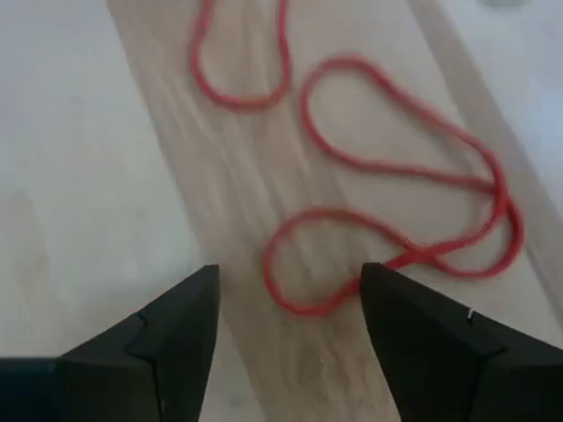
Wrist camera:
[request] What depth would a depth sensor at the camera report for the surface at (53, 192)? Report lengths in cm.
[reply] About 11.3 cm
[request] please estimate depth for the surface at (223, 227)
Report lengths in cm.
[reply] About 11.5 cm
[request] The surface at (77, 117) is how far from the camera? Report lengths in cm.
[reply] About 11.6 cm
